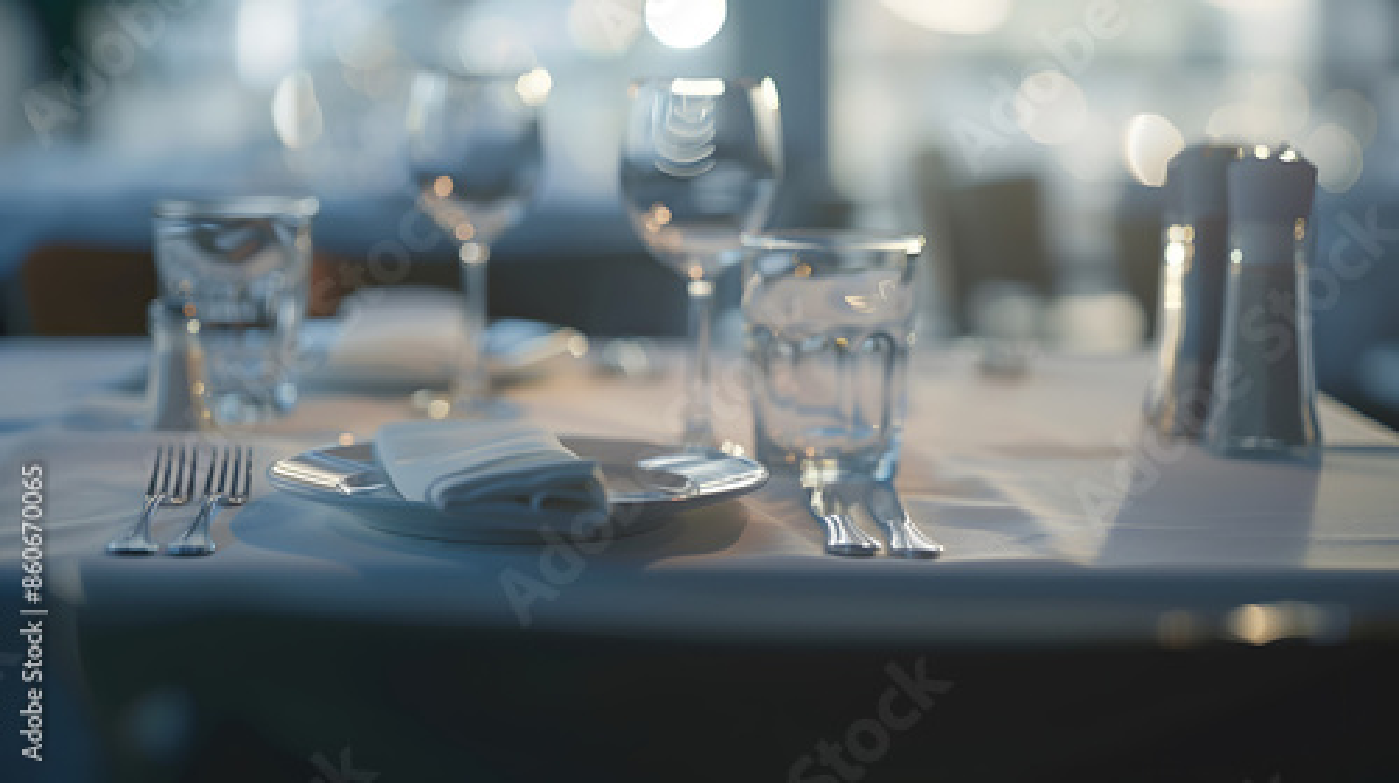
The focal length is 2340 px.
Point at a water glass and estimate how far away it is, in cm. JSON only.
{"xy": [829, 350], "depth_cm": 115.6}
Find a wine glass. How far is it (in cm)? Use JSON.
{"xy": [700, 194], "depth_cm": 124.2}
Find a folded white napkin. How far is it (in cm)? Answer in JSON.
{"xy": [491, 471], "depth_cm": 98.3}
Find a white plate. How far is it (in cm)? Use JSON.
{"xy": [622, 473], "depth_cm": 108.6}
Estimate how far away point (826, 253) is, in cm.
112.8
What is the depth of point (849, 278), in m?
1.139
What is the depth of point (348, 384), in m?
1.419
